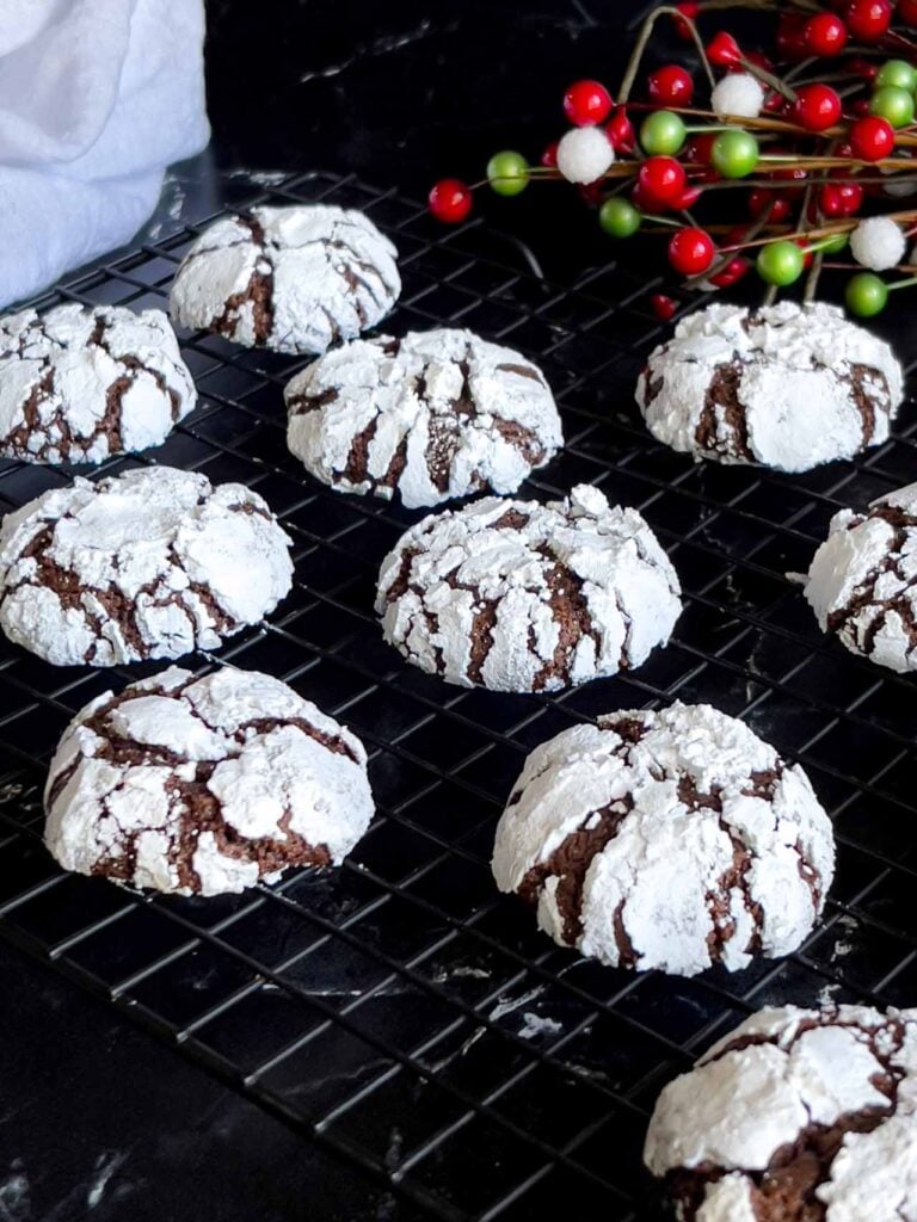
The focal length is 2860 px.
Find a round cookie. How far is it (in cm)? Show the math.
Location: (666, 841)
Edges: (500, 819), (832, 868)
Apparent size = √((832 - 500)² + (868 - 819)²) = 336 px
Actual size ≈ 5.1 cm
Distance from the camera = focal length × actual size / apparent size = 2860 × 5.1 / 336 = 43.4 cm
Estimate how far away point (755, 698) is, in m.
0.49
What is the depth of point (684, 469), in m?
0.55
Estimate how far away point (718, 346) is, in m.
0.55
